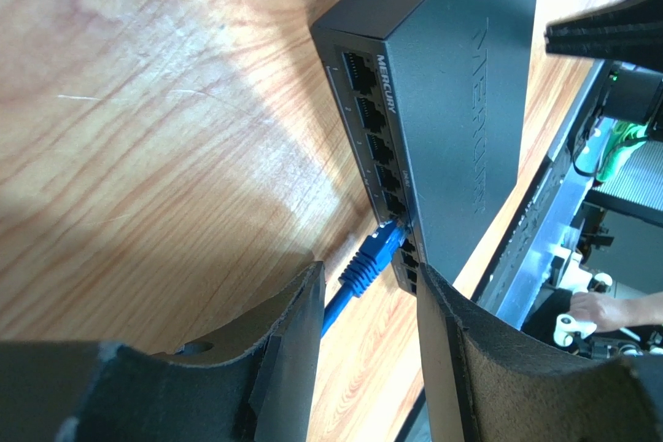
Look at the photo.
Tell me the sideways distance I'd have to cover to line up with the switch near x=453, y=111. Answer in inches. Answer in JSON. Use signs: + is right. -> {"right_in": 1.2}
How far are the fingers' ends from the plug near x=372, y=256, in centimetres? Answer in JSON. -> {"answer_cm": 0.8}
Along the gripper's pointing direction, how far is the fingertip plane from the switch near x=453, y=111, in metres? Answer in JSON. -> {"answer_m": 0.042}
